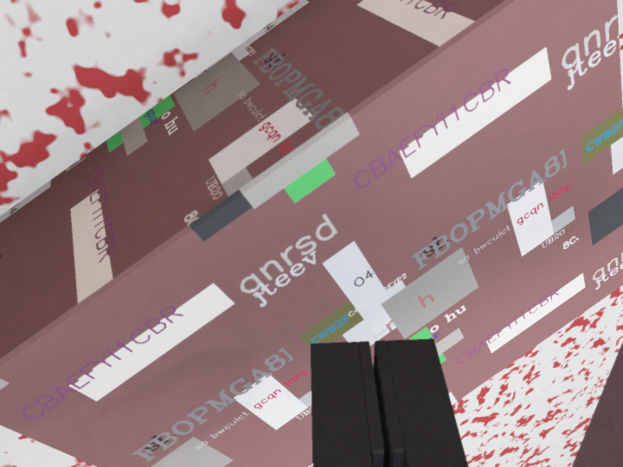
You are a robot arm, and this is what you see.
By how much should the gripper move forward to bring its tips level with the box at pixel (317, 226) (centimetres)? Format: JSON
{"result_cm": 1.6}
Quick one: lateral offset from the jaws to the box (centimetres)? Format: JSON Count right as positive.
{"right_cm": -1.1}
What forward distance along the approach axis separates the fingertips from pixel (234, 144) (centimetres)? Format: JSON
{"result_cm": 2.5}
